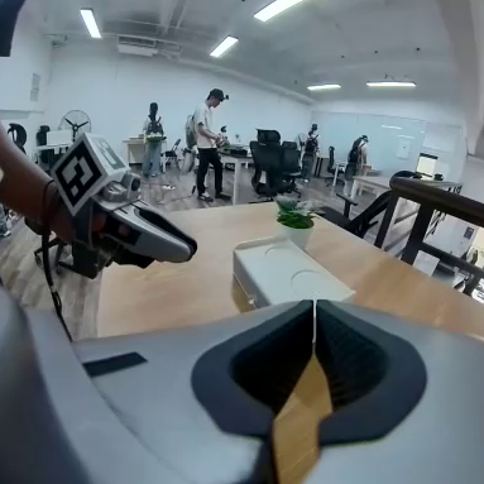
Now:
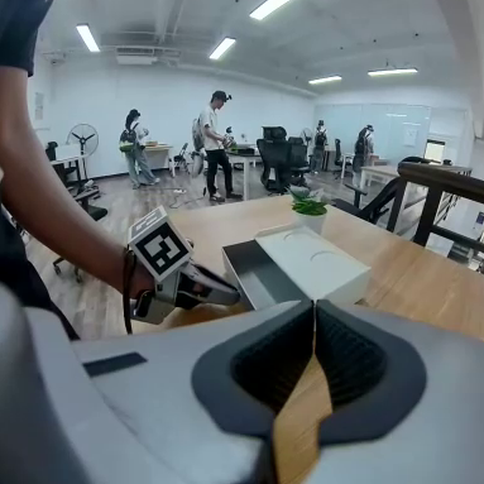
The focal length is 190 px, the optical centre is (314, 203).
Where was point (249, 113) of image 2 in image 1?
[245, 113]
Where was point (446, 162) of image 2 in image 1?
[438, 176]
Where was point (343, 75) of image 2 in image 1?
[342, 83]
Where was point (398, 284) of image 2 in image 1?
[383, 307]
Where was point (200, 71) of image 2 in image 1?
[199, 67]
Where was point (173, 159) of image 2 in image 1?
[165, 154]
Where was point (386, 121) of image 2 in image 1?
[380, 133]
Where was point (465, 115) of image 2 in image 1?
[459, 132]
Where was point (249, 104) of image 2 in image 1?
[246, 104]
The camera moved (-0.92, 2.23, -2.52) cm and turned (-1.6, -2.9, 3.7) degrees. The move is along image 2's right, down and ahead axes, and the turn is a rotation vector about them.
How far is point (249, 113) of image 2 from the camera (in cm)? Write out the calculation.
Match in image 1: (245, 113)
Lens distortion: too large to triangulate
Depth ≈ 508.7 cm
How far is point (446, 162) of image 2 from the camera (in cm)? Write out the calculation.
Match in image 1: (438, 176)
Lens distortion: too large to triangulate
Depth ≈ 441.8 cm
